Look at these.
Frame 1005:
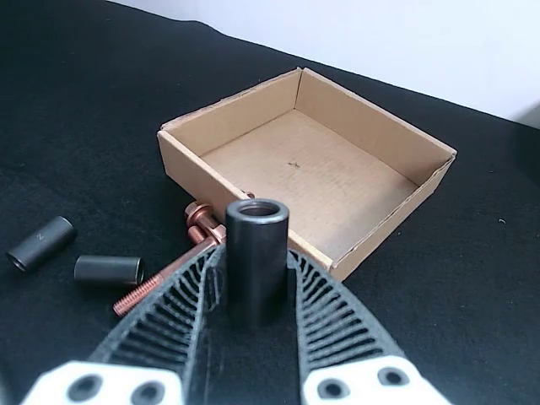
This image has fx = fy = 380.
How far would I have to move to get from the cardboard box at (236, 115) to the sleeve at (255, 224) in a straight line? around 0.230m
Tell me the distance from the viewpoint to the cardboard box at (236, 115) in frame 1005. around 0.327m
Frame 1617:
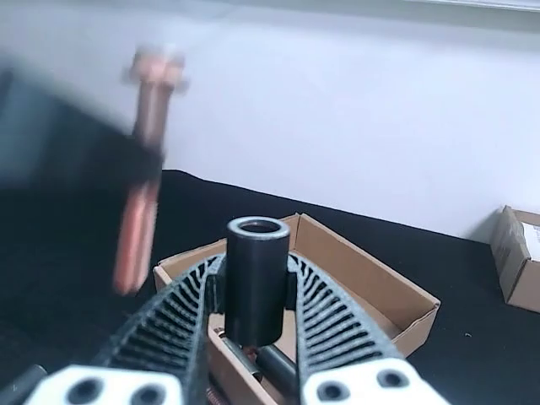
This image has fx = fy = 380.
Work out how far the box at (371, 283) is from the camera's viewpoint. around 0.335m
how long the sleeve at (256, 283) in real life around 0.042m
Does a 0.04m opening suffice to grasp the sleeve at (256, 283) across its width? yep
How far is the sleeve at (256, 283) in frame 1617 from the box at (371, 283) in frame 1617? around 0.242m
